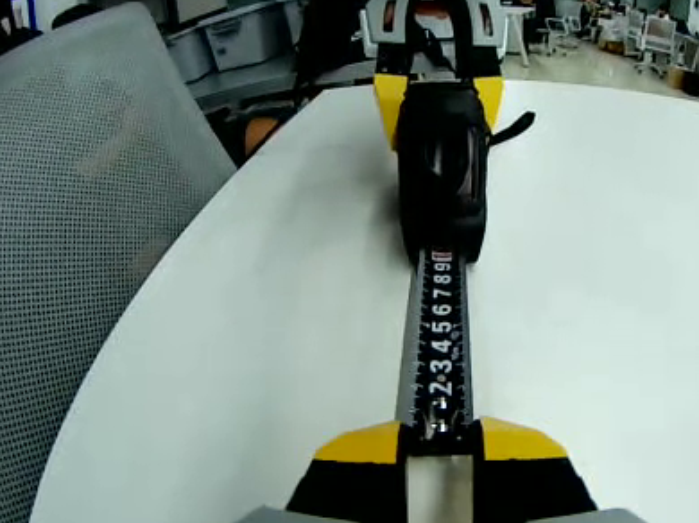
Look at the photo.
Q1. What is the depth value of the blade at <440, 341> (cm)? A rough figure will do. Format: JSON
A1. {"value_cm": 15}

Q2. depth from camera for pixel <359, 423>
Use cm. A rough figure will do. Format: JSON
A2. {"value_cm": 14}

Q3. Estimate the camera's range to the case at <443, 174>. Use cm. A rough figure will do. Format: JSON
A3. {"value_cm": 18}

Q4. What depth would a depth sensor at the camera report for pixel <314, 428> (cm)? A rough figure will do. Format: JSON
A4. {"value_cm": 14}

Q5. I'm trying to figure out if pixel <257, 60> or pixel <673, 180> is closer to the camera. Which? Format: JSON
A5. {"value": "pixel <673, 180>"}

